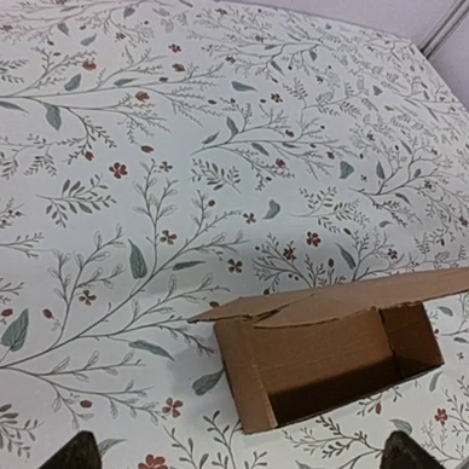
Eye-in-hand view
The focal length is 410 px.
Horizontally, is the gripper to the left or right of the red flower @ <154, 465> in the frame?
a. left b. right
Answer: b
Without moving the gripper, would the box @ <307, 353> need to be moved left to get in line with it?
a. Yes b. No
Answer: a
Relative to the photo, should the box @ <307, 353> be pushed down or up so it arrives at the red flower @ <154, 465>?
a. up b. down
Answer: b
